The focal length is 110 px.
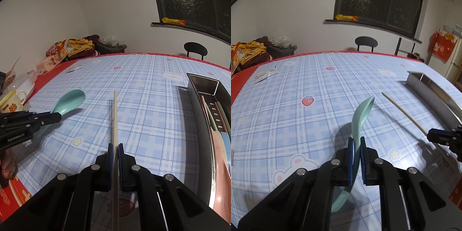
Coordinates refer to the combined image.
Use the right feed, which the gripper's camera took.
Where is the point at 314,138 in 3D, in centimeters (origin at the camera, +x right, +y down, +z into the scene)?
(-4.6, 3.2, 15.1)

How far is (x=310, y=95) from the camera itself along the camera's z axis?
214mm

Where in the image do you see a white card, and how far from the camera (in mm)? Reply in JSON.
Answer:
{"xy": [264, 75], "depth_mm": 267}

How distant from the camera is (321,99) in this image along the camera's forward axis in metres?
0.208

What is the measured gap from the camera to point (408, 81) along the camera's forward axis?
285 millimetres

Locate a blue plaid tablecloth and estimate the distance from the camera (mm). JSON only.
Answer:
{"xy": [302, 124], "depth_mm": 164}

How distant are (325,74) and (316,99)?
4.35 inches

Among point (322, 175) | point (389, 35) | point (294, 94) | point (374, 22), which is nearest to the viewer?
point (322, 175)

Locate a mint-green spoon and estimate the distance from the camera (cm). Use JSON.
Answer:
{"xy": [362, 113], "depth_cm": 12.9}

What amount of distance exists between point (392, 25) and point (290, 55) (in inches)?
56.59

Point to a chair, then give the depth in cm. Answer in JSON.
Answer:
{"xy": [366, 42], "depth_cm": 94.9}

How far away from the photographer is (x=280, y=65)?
0.329 m

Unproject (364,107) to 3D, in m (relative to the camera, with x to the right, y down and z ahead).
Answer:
(0.022, -0.010, 0.134)

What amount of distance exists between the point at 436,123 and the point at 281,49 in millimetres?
1044

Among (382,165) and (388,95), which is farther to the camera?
(388,95)

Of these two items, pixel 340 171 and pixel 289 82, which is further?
pixel 289 82

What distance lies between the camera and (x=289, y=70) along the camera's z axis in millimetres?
296

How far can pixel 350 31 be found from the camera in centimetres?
96.4

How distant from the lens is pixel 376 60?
420 mm

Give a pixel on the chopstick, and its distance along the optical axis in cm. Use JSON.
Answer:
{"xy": [402, 112], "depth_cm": 20.4}

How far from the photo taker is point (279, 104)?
7.49 inches

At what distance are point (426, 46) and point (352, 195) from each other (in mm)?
2309
